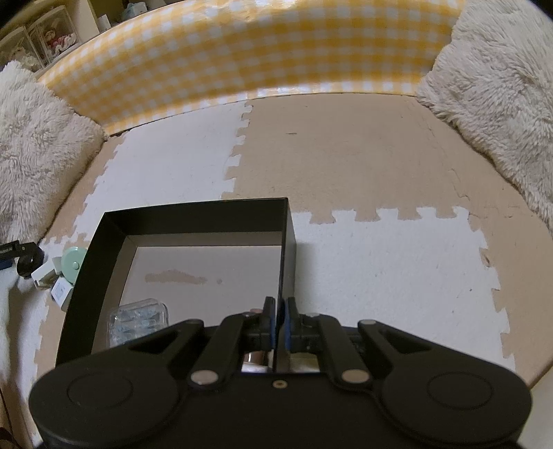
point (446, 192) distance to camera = 257 millimeters
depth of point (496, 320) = 172 millimeters
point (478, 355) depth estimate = 161 millimeters
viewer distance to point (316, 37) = 308 millimeters
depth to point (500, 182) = 253 millimeters
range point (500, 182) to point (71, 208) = 701 millimeters
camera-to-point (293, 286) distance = 208 millimeters
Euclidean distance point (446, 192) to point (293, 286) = 213 millimeters
